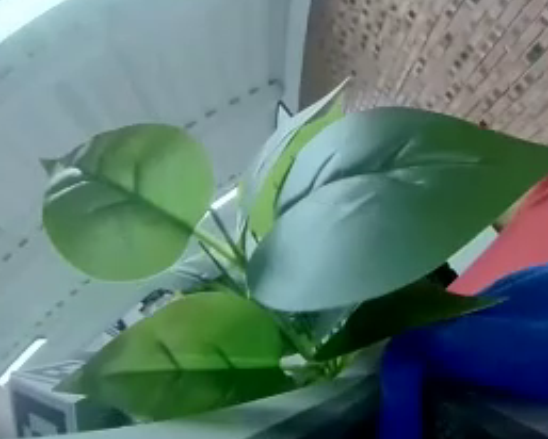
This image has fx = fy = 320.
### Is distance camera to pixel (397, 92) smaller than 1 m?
No

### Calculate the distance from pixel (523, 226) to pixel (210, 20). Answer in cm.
290.0 cm

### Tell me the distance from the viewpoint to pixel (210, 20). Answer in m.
2.558 m

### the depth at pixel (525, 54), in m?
0.988 m

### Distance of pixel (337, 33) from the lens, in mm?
2143 mm

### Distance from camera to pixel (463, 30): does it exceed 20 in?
Yes

